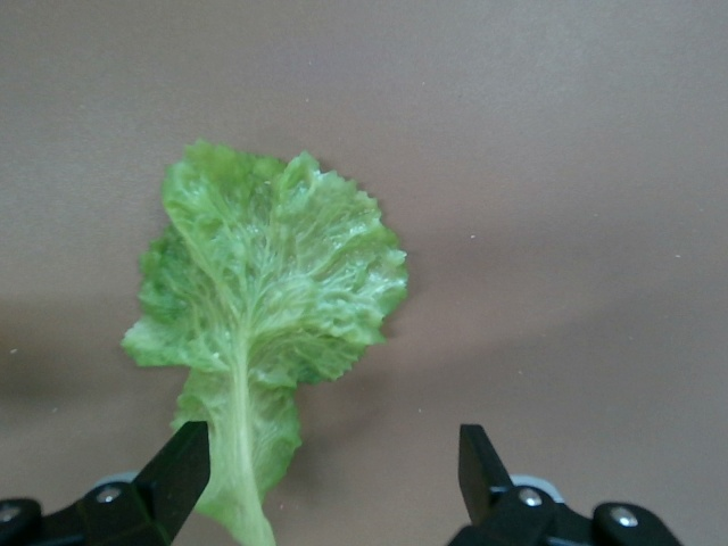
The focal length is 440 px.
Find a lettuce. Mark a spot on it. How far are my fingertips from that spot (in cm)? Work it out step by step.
Where the fingertips would meet: pixel (338, 435), depth ≈ 16.4 cm
Lettuce: pixel (263, 297), depth ≈ 18.8 cm
Forward = object depth - fingertip depth = 18.8 - 16.4 = 2.4 cm
Right of the fingertips ≈ -3.3 cm
Down from the fingertips ≈ -5.0 cm
Straight-line distance = √(forward² + right² + down²) = √(2.4² + (-3.3)² + (-5.0)²) = 6.5 cm
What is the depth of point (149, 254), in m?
0.198
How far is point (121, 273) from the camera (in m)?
0.199
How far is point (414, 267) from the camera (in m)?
0.210
